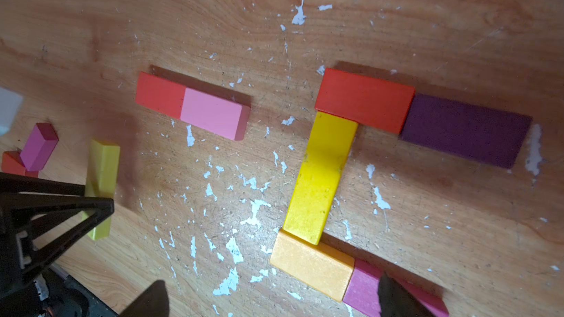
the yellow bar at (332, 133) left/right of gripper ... right
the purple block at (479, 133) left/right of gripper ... right
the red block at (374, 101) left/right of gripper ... right
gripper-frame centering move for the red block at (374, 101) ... 0.066 m right, 0.051 m up
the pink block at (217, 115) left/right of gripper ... left
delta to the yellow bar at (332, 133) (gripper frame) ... 0.041 m right, 0.029 m up, 0.094 m forward
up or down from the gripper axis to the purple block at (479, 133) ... up
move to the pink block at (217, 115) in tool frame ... 0.050 m left, 0.031 m up, 0.131 m forward
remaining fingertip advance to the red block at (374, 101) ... 0.093 m
